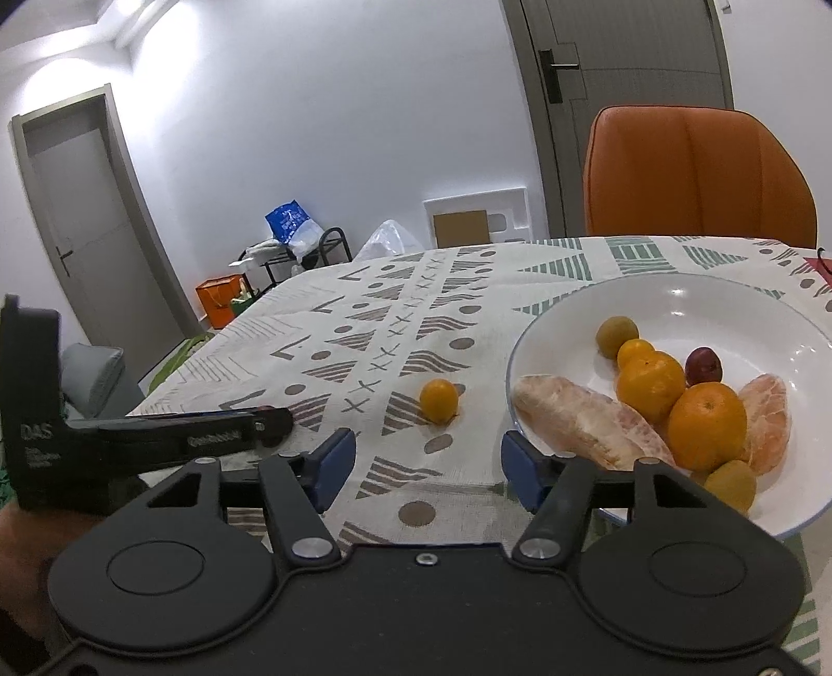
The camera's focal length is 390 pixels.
If I exchange the positions of the peeled segment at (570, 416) and the small orange fruit at (706, 423), which way does the small orange fruit at (706, 423) travel in this photo, right or left?
Answer: left
If a crop box centered on the peeled segment were slid until it was centered on the yellow-orange round fruit at (437, 398), would it slide right or left?
Answer: left
Which side should I shove the small orange fruit at (706, 423) from, right or left, so it slides out of the frame across the closer side edge?
Answer: left
Which side of centre, right or left, is the only one the part of the white plate at (683, 313) is present in?
Answer: right
